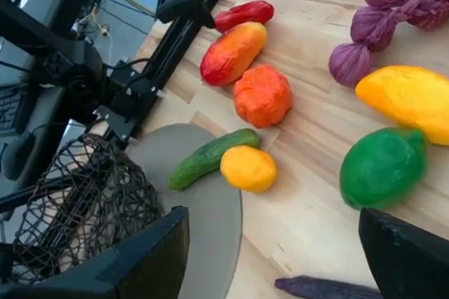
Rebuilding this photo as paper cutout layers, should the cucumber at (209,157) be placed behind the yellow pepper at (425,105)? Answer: yes
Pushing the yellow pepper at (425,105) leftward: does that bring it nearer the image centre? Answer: yes
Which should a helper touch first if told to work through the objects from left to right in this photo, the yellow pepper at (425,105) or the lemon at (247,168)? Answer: the lemon
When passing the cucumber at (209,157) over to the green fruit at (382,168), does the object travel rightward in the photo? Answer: yes
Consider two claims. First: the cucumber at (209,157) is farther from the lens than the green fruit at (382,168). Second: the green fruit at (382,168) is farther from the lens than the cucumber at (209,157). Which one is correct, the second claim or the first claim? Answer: the first claim
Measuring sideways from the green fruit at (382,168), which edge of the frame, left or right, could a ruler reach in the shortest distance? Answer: right
